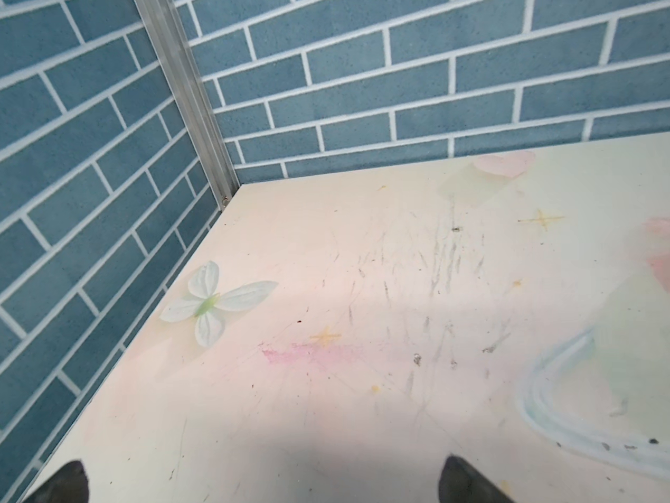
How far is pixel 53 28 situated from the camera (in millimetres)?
291

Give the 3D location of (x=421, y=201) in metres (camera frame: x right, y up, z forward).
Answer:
(0.081, 0.045, 0.385)

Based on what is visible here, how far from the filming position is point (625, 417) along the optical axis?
0.209 meters

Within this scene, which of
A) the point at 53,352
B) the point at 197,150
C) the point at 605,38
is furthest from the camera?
the point at 197,150

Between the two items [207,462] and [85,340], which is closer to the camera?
[207,462]

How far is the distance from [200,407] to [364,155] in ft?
1.199

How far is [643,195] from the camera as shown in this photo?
33.4 centimetres

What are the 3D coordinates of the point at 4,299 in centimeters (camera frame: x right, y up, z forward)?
(-27.0, -3.6, 24.0)

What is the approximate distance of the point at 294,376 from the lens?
25.0cm

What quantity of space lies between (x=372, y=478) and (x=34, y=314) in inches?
11.70

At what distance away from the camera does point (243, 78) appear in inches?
18.16

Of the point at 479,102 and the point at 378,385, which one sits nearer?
the point at 378,385

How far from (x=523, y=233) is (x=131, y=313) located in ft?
1.286

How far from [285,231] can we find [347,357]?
0.574 ft

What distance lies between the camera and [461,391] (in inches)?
8.98

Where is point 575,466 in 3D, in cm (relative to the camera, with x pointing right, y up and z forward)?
(11.1, -9.6, 19.3)

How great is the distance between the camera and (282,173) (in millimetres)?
537

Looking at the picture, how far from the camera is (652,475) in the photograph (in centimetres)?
18.8

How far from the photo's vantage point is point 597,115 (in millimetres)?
432

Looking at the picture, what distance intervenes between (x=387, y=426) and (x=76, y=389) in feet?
0.970

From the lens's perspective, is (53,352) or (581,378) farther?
(53,352)

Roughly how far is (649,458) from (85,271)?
41.7 centimetres

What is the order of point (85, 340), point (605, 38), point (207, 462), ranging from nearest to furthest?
1. point (207, 462)
2. point (85, 340)
3. point (605, 38)
